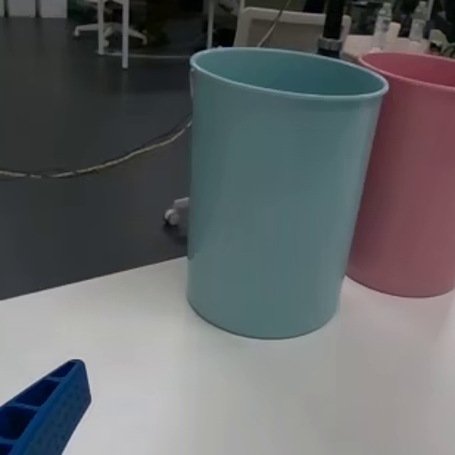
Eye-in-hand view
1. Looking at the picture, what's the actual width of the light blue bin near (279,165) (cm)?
14.3 cm
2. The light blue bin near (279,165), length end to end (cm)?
26.5 cm
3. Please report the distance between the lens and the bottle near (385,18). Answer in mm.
2674 mm
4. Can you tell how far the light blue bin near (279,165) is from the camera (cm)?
43.3 cm
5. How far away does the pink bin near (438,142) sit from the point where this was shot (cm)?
52.4 cm
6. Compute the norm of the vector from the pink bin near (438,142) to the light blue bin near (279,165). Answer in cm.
16.9 cm
